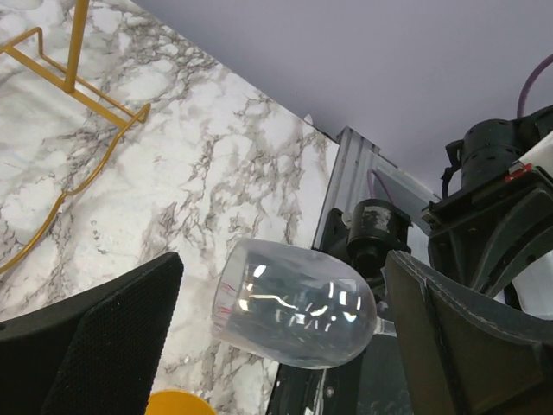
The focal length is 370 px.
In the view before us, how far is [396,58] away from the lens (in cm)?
62.3

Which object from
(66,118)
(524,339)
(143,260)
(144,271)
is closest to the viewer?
(524,339)

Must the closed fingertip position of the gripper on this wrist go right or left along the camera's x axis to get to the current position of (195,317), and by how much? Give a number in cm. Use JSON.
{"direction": "left", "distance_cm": 9.7}

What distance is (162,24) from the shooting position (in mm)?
639

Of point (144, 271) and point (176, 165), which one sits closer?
point (144, 271)

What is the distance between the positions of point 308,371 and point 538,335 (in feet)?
1.511

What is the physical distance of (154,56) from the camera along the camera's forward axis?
59.8 cm

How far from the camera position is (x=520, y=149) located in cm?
31.8

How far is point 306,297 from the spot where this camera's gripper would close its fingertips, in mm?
58

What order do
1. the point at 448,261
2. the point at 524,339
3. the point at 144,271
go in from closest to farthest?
the point at 524,339 → the point at 144,271 → the point at 448,261

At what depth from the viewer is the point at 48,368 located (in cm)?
7.2

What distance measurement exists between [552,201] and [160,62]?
560 millimetres

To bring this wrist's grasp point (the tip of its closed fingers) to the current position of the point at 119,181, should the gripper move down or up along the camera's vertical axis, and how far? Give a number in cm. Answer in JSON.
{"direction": "up", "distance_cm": 5.2}

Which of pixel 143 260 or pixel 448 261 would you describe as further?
pixel 143 260

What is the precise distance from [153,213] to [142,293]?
0.385m

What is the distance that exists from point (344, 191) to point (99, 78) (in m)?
0.421

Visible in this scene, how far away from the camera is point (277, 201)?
1.927ft

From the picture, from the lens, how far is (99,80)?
529 mm

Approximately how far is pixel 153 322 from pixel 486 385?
9.5cm

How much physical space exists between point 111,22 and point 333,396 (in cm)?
63.2

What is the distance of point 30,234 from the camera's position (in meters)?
0.402

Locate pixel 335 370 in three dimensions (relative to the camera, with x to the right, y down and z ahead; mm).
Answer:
(81, 221, 500)

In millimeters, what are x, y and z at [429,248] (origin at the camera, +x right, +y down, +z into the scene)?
(131, 35, 310)

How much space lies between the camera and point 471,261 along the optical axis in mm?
277

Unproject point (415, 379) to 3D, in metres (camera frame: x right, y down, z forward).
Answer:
(0.042, 0.053, 0.111)

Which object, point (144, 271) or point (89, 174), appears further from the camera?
point (89, 174)

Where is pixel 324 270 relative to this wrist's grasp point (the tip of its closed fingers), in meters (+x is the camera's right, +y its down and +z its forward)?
(0.025, 0.015, 0.062)
